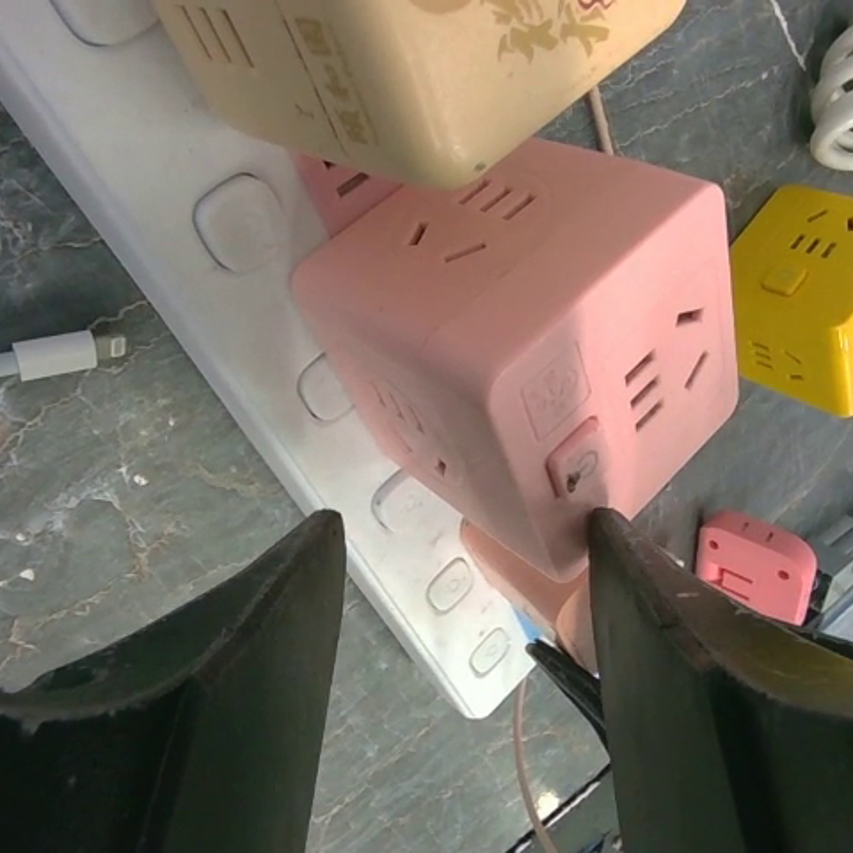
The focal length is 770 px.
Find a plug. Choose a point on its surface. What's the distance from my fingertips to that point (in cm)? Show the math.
Where the fingertips would meet: pixel (460, 525), depth ≈ 14.9 cm
Plug: pixel (827, 253), depth ≈ 28.4 cm
Ahead = object depth - fingertip depth = 28.4 - 14.9 = 13.5 cm
Right of the fingertips ≈ 13.4 cm
Down from the fingertips ≈ -8.4 cm
Distance = sqrt(ahead^2 + right^2 + down^2) = sqrt(13.5^2 + 13.4^2 + (-8.4)^2) = 20.8 cm
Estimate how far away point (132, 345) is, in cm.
16.6
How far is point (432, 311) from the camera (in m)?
0.125
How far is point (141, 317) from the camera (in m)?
0.165
